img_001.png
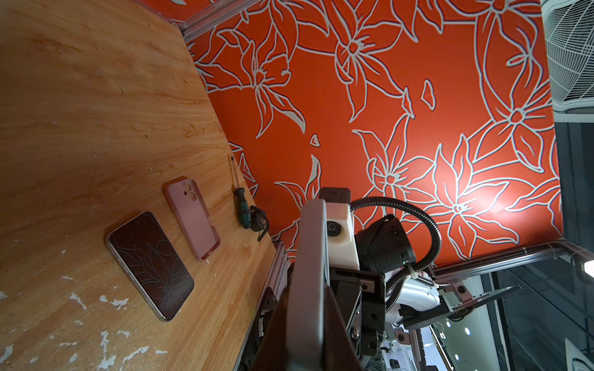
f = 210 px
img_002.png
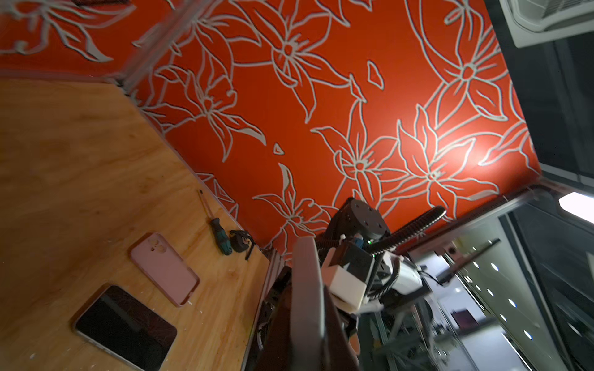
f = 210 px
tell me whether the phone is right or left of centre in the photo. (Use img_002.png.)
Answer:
left
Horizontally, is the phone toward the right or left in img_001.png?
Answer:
left
